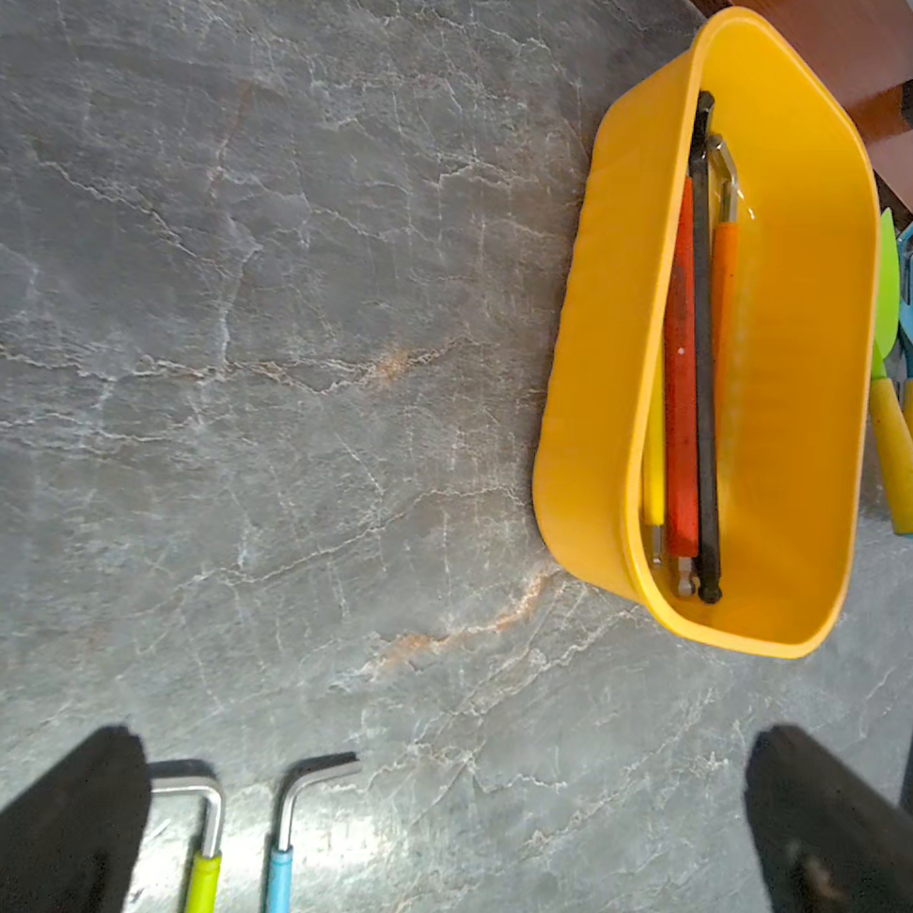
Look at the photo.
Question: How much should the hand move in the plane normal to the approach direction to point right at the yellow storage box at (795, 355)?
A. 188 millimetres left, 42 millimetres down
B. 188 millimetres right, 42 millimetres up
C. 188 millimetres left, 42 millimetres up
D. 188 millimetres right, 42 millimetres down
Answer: D. 188 millimetres right, 42 millimetres down

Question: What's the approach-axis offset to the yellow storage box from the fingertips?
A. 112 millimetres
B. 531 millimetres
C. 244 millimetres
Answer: C. 244 millimetres

